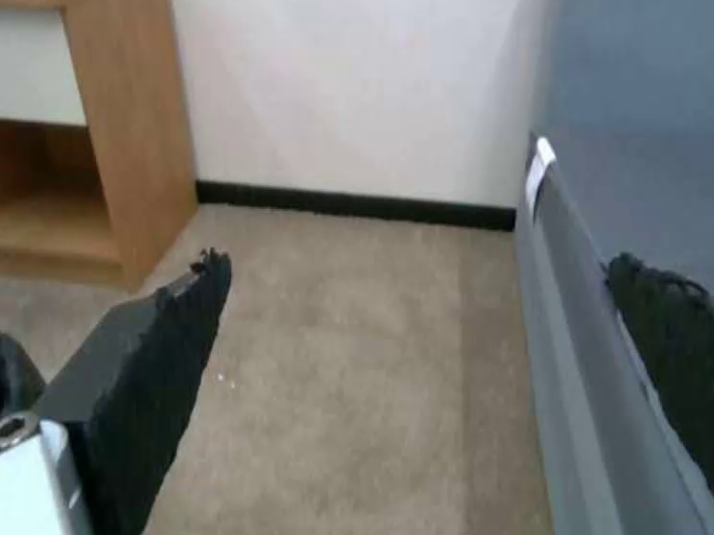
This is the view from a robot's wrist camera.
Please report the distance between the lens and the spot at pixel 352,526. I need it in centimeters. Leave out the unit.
64.3

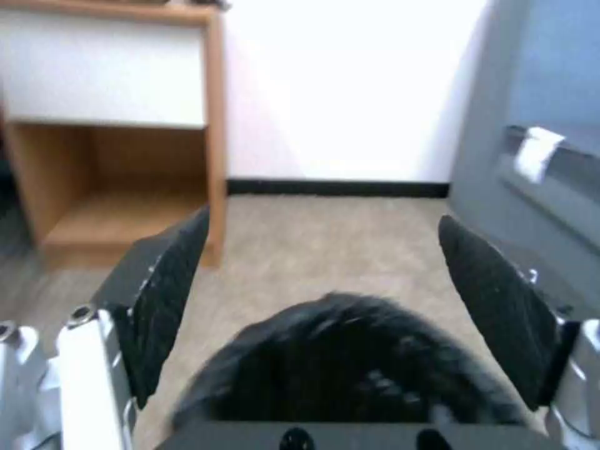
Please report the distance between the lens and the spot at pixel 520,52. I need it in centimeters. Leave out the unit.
84.4

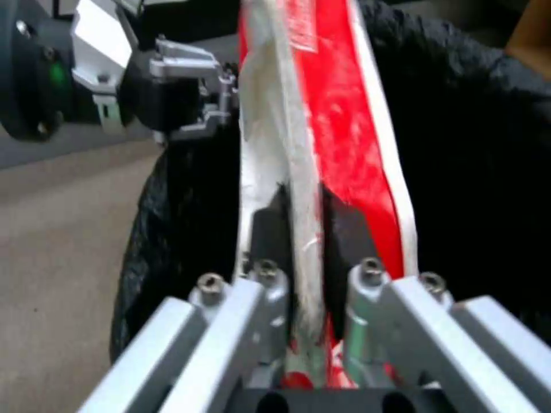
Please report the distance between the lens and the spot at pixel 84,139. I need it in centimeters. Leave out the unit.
66.6

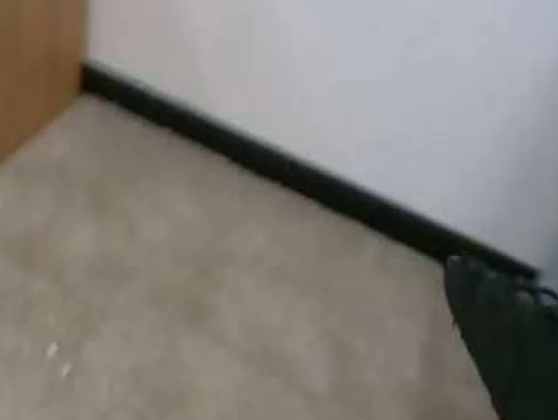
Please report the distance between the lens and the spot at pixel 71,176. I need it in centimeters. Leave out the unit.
90.4

